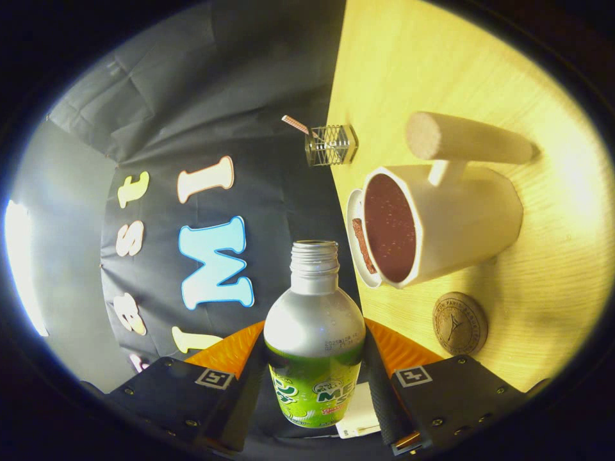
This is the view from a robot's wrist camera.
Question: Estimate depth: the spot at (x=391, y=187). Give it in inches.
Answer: 5.0

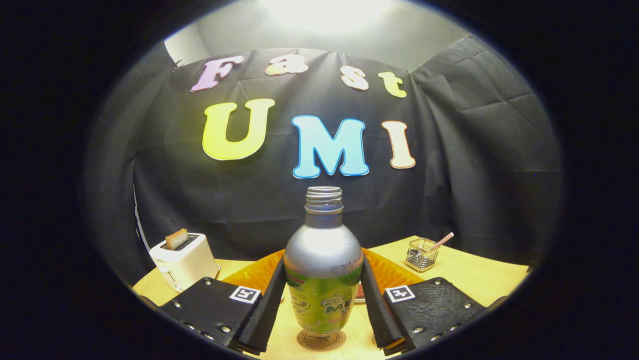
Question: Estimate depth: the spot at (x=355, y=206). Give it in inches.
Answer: 26.1

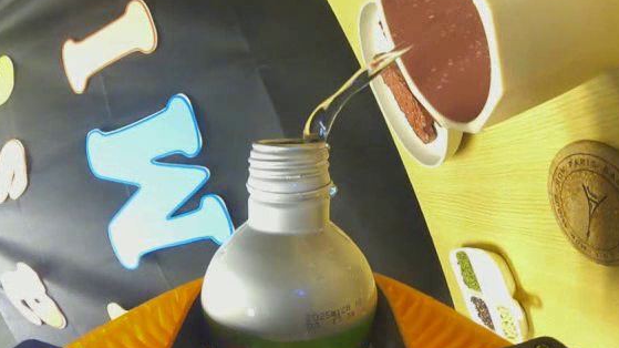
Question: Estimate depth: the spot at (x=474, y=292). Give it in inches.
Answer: 14.5

